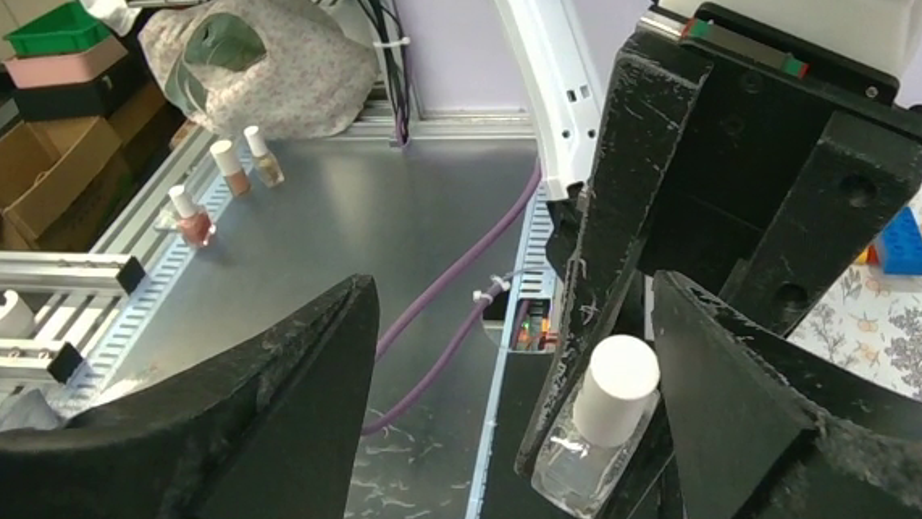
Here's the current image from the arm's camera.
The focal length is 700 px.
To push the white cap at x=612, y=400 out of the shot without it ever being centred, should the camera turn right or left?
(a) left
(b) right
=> (a)
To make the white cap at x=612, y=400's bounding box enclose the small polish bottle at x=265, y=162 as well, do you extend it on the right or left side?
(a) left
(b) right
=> (a)
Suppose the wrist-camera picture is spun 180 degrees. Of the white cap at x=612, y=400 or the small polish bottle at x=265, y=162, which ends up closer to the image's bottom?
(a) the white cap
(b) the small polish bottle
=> (b)
